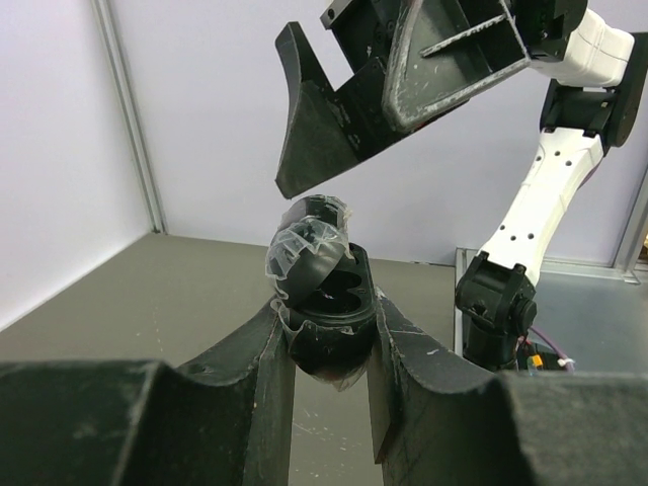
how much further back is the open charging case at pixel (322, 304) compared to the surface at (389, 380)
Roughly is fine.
3 cm.

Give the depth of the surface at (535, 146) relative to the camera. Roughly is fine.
69 cm.

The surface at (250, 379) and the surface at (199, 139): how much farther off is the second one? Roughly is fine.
80 cm.

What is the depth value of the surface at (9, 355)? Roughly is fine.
59 cm.

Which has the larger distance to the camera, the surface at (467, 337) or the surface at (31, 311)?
The surface at (31, 311).

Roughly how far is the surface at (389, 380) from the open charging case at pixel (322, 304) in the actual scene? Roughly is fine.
3 cm.

